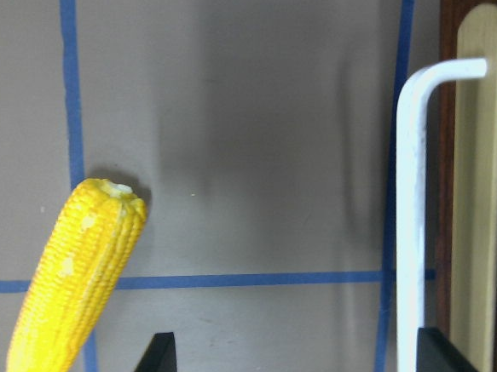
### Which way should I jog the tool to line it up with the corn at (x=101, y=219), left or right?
left

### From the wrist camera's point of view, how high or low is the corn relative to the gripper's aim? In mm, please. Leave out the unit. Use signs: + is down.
-34

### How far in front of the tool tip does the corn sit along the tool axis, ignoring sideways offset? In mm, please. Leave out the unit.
90

